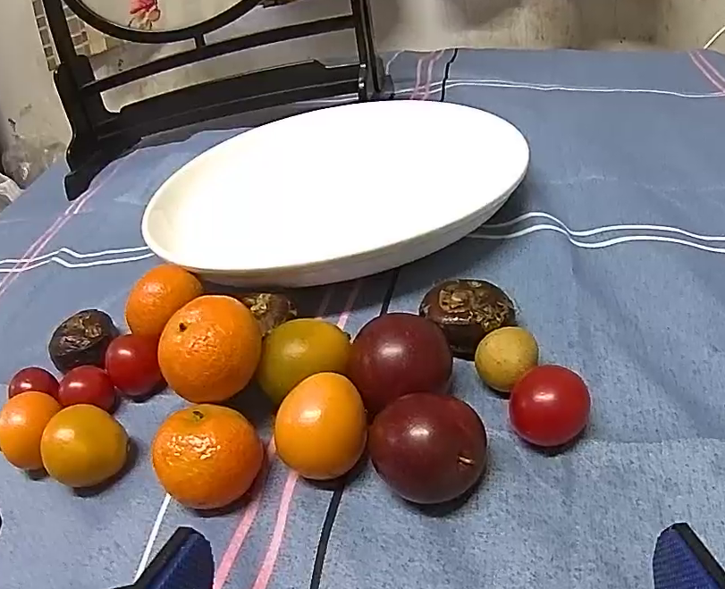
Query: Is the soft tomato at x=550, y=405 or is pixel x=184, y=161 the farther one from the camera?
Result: Pixel x=184, y=161.
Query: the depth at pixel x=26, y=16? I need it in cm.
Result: Approx. 118.3 cm.
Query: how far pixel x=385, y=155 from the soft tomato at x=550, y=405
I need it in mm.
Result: Approx. 286 mm.
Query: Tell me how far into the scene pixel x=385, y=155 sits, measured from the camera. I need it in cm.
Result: Approx. 42.1 cm.
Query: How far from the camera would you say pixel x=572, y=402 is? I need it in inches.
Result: Approx. 7.1 in.
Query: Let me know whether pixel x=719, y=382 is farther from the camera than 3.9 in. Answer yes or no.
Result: Yes.
